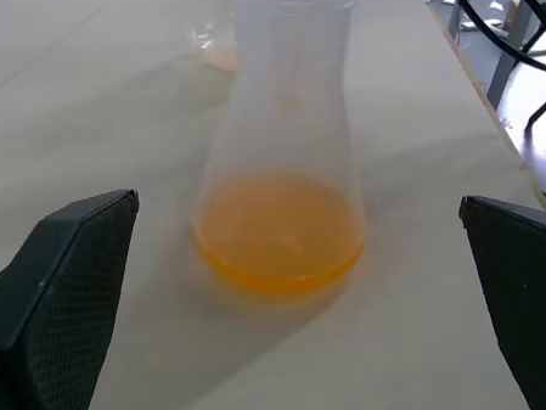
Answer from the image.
Q1. Can you tell if pixel (142,138) is more than 10 cm away from the camera?
A1. Yes

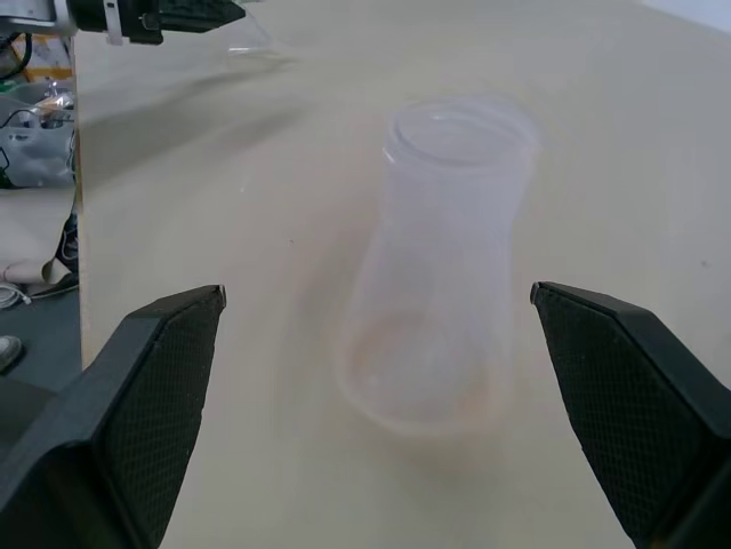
Q2. Can you tell if pixel (644,345) is more than 20 cm away from the camera?
A2. No

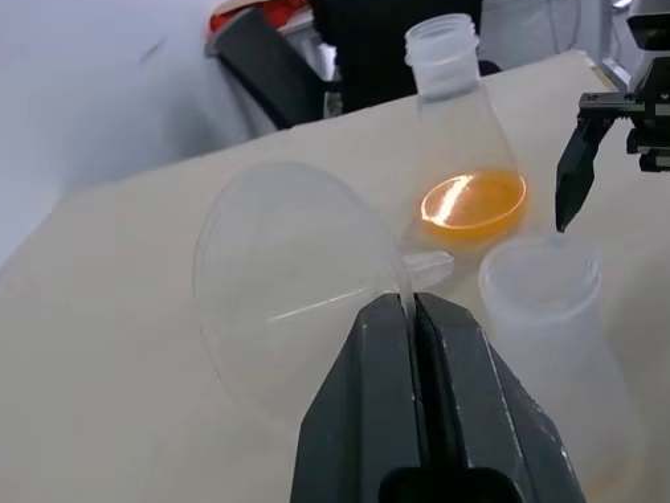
Q3. Can you tell if pixel (457,359) is more than 3.2 cm away from the camera?
A3. Yes

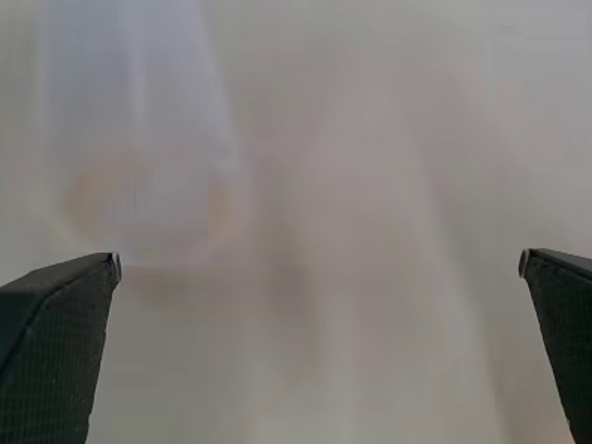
Q4. Can you tell if pixel (431,236) is more than 30 cm away from the camera?
A4. No

